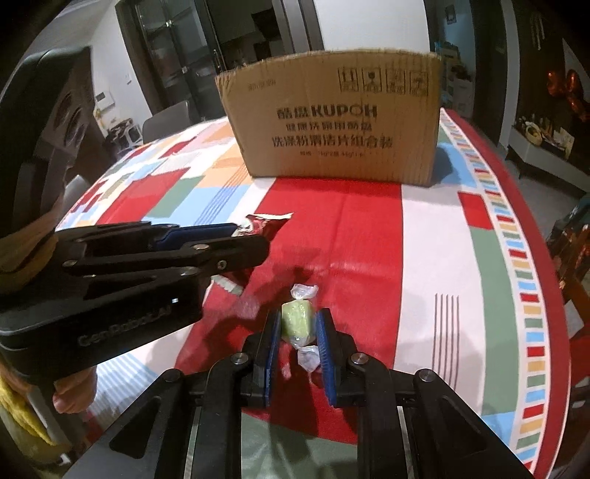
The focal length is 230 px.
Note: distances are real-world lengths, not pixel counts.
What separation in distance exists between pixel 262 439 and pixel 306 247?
0.524 feet

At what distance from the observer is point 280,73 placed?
16.9cm

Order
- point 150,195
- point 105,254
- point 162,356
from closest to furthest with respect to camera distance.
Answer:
1. point 105,254
2. point 162,356
3. point 150,195

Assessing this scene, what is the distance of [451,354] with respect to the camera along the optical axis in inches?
4.66

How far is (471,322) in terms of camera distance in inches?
4.98

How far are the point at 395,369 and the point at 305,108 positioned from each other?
0.24 meters

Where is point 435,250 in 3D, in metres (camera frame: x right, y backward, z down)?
(0.119, -0.173, -0.003)

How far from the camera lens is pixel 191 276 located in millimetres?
71

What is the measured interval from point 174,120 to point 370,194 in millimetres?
948

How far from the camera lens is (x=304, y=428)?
0.364 ft

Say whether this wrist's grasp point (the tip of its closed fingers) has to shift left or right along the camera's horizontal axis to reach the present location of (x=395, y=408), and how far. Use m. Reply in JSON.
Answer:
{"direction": "right", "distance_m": 0.028}

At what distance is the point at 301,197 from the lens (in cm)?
25.2

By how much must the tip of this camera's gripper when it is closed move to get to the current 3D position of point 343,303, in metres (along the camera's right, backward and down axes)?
(0.032, -0.033, 0.000)

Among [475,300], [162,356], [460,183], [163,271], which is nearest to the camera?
[163,271]

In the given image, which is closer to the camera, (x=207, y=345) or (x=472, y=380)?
(x=472, y=380)

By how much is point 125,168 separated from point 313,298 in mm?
902

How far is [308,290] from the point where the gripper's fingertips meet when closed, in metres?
0.02

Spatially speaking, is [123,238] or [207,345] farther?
[207,345]

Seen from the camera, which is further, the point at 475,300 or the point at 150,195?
the point at 150,195

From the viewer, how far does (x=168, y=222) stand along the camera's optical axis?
11.19 inches

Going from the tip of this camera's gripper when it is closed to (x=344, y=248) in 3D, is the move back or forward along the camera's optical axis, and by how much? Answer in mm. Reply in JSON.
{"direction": "forward", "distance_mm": 66}

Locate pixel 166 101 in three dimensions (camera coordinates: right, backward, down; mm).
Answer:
(-1190, -1447, -1376)

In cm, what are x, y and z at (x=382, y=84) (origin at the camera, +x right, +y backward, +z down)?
(7.5, -15.1, -15.1)

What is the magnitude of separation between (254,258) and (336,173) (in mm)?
175

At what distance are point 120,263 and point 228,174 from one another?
0.30 metres

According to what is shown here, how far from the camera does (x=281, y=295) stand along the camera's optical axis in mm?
177

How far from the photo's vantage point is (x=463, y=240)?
0.17 meters
